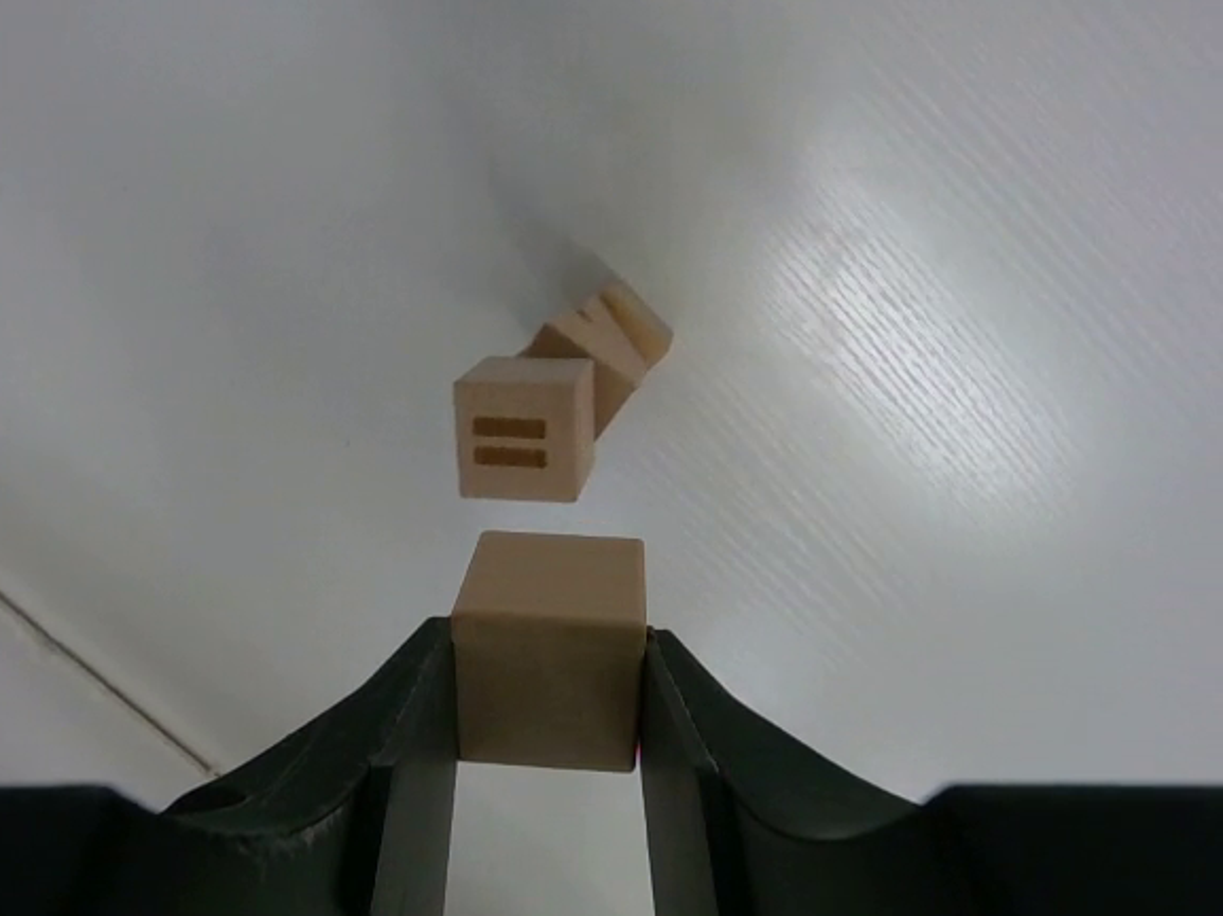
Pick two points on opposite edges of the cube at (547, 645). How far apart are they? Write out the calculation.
Real span ≈ 4.0 cm
Endpoints: (541, 767), (554, 534)
Span in pixels = sqrt((554 - 541)^2 + (767 - 534)^2) = 233 px
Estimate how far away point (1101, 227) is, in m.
0.26
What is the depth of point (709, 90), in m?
0.27
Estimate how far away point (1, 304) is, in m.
0.34
